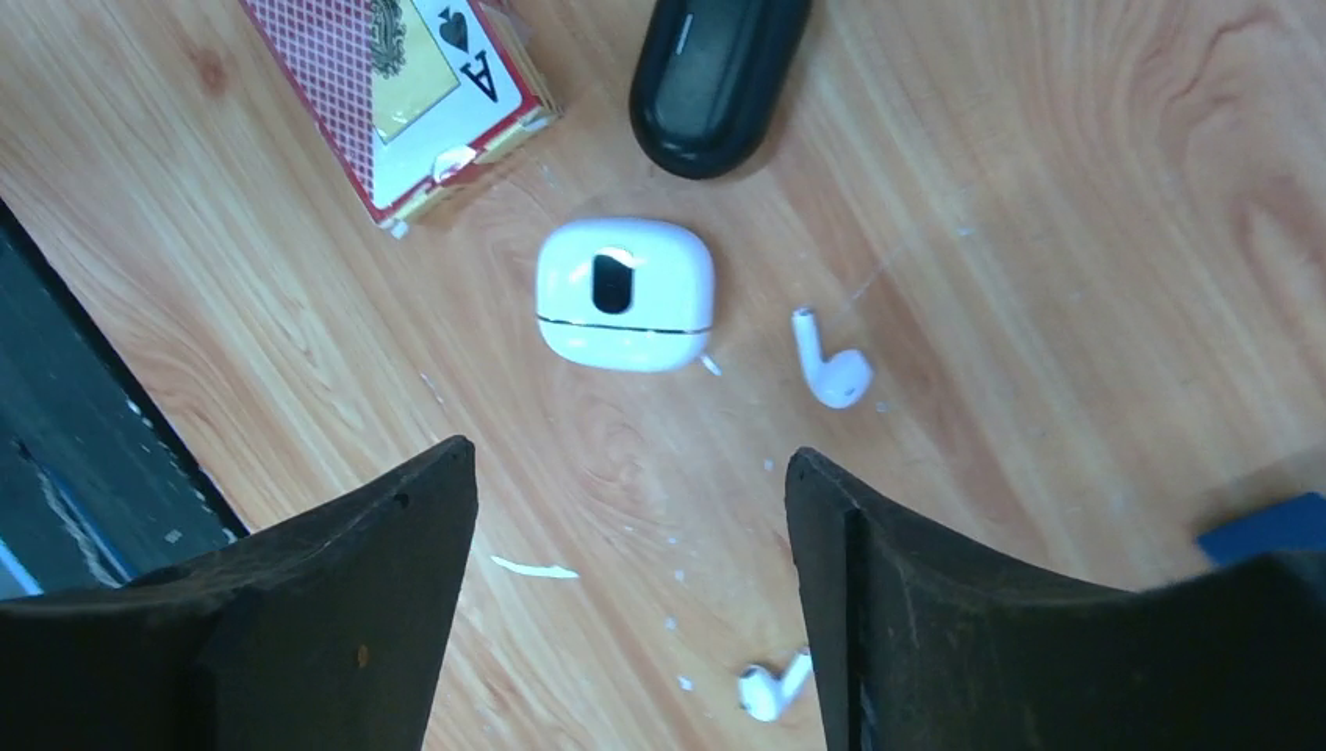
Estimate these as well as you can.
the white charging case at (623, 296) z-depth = 19.4 cm
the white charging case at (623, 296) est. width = 5.2 cm
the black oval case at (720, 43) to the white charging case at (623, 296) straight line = 7.1 cm
